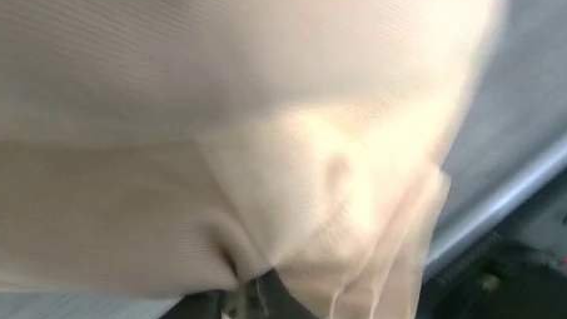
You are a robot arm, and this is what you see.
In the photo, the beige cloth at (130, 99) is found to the left of the gripper.
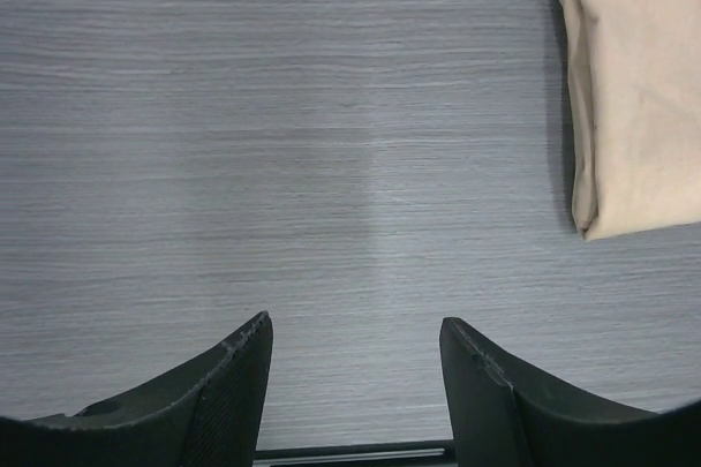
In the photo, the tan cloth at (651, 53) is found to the right of the gripper.
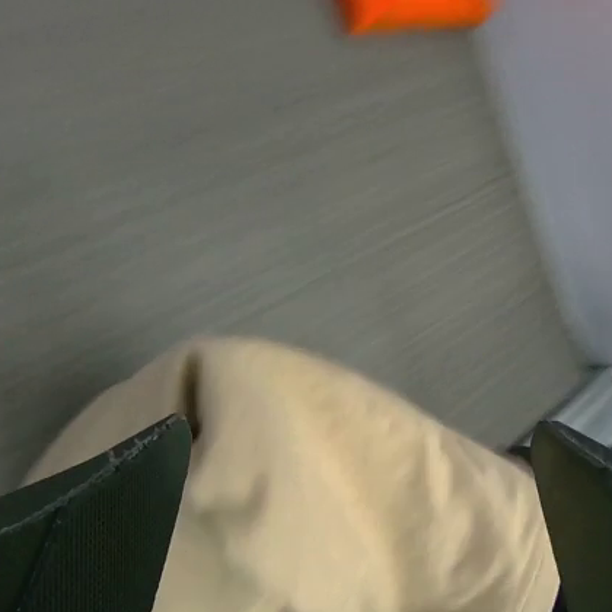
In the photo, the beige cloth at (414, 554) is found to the right of the gripper.
